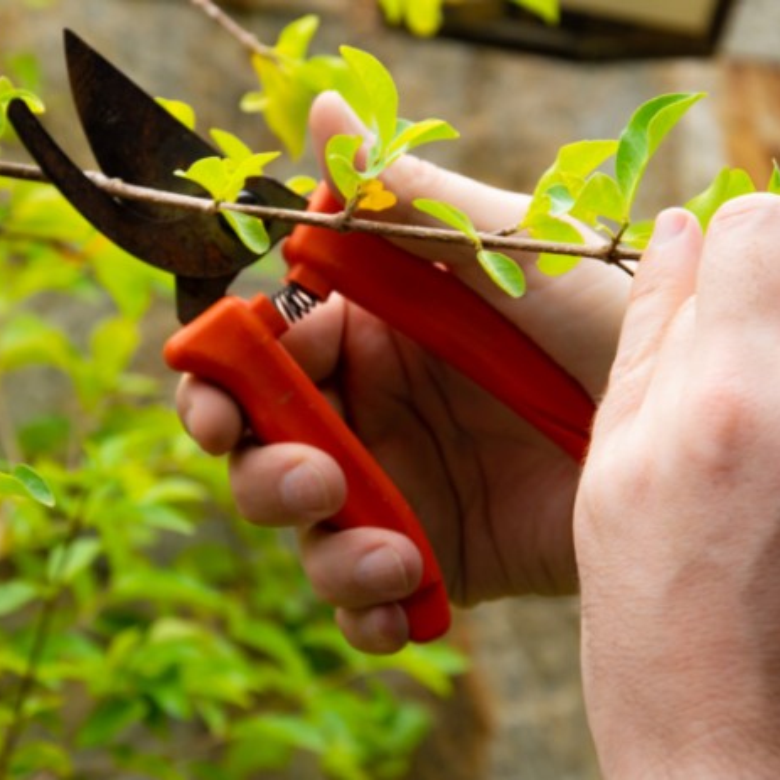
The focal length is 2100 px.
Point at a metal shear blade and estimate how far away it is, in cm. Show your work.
Position in the image: (150, 165)
Edges: (66, 31), (235, 277)
Size in pixels = sqrt((235 - 66)^2 + (277 - 31)^2) = 298 px
Actual size: about 8.2 cm
Distance = focal length * actual size / size in pixels = 2100 * 8.2 / 298 = 57.8 cm
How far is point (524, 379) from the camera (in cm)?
61.1
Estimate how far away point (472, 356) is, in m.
0.612
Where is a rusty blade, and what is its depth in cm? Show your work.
Position in the image: (152, 142)
Edges: (64, 46), (277, 240)
Size in pixels = sqrt((277 - 64)^2 + (240 - 46)^2) = 288 px
Actual size: about 8.0 cm
Distance = focal length * actual size / size in pixels = 2100 * 8.0 / 288 = 58.3 cm
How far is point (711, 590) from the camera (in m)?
0.471
